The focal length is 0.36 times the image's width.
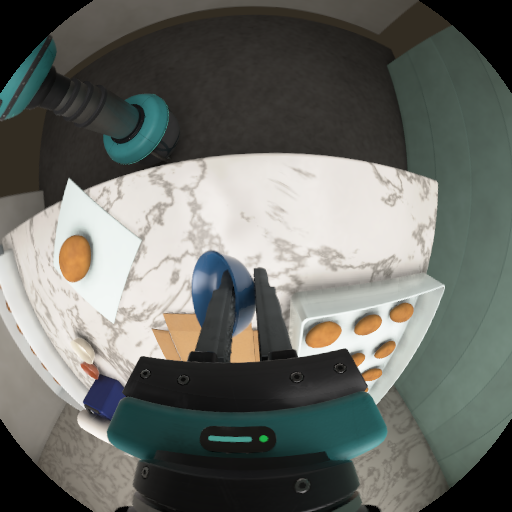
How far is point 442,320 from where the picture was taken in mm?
708

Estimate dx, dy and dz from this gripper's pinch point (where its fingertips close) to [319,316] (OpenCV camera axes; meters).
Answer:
(0.113, 0.079, 0.105)

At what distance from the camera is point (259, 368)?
0.174 ft

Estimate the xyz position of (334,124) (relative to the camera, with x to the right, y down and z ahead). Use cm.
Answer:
(50.3, -84.2, 88.2)

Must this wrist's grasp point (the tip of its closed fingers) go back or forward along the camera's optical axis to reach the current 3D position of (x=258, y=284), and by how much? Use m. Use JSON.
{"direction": "back", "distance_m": 0.033}

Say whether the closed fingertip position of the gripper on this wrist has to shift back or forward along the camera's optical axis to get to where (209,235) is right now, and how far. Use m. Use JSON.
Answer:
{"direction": "forward", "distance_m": 0.145}

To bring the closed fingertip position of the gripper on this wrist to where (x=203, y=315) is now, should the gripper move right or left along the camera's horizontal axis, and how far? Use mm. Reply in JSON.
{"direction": "left", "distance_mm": 43}

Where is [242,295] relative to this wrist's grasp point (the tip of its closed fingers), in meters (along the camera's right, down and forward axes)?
(0.001, 0.008, -0.043)

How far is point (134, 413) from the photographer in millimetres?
31

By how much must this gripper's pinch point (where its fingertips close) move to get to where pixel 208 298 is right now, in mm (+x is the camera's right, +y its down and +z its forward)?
(-40, 25, 16)

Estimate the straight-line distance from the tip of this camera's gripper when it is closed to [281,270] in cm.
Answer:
18.2

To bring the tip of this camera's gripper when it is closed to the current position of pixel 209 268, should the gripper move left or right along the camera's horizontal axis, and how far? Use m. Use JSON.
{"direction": "left", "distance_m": 0.036}

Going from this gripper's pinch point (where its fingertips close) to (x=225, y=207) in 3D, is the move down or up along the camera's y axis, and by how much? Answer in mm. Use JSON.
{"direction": "up", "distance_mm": 101}

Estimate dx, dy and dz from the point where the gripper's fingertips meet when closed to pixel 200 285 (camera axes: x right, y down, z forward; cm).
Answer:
(-4.7, 1.1, 1.3)

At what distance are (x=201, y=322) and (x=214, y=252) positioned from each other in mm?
74

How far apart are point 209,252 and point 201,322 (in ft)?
0.233

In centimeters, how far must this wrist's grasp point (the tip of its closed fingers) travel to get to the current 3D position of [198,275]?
4.8

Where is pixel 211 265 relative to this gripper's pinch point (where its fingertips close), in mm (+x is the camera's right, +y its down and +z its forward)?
(-33, -10, 7)

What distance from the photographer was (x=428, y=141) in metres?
0.662

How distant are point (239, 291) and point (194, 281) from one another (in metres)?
0.074
